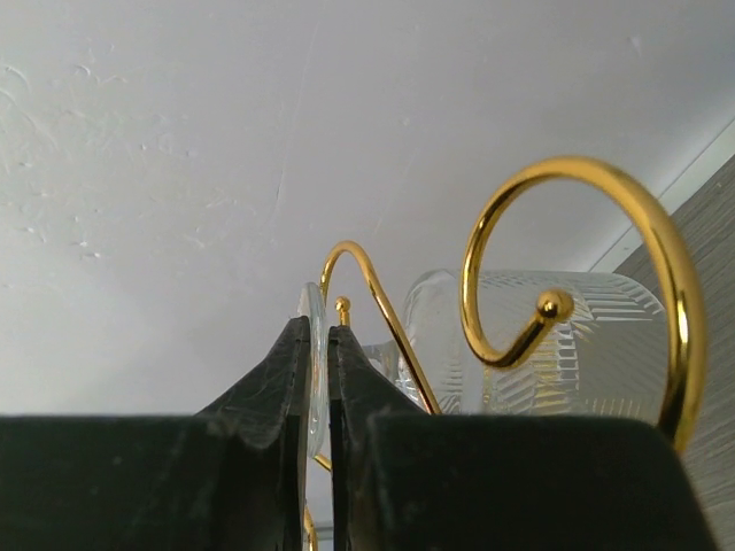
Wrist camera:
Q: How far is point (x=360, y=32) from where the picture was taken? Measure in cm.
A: 29.6cm
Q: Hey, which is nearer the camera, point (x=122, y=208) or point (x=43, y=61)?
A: point (x=43, y=61)
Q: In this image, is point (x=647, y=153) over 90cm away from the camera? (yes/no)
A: no
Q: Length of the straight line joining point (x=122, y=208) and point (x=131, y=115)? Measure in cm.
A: 7.8cm
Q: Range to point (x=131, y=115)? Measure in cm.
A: 29.9cm
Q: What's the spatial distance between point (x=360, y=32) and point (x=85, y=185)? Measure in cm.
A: 21.0cm
